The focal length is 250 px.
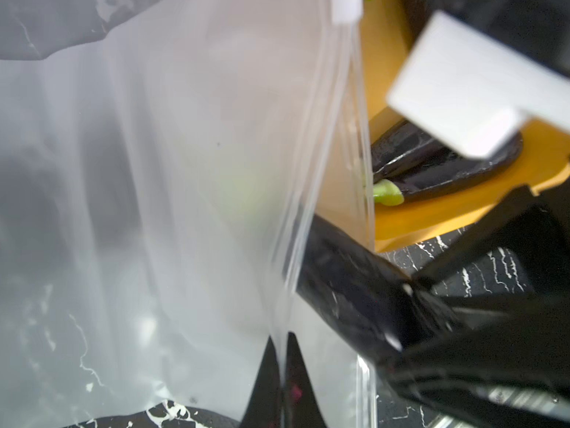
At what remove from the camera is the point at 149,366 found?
0.654ft

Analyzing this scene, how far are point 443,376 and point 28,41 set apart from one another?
0.985 feet

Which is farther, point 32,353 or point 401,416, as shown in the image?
point 401,416

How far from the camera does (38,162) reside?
176 mm

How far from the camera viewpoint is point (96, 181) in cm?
18.5

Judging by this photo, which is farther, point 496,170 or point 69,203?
point 496,170

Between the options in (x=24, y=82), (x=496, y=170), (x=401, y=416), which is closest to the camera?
(x=24, y=82)

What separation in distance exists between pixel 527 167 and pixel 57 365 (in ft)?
1.330

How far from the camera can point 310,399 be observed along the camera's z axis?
6.7cm

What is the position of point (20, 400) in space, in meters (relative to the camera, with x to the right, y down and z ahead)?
(-0.190, 0.126, 0.180)

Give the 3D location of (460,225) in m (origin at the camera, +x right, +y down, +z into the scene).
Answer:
(0.124, 0.007, 0.175)

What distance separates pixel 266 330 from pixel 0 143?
22.8cm

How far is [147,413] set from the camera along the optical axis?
0.200 metres

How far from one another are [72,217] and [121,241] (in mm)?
38

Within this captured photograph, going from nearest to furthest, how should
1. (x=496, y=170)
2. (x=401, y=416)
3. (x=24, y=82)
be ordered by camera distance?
(x=24, y=82)
(x=496, y=170)
(x=401, y=416)

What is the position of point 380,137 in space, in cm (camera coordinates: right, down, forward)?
(8.5, -6.5, 22.1)

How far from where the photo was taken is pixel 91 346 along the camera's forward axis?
18.9 cm

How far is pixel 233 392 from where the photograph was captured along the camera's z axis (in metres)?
0.209

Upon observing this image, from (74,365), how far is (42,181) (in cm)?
13.0

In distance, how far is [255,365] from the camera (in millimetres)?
200

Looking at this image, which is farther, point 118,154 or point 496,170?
point 496,170

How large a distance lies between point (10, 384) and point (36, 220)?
111mm

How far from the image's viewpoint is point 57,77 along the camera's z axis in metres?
0.177
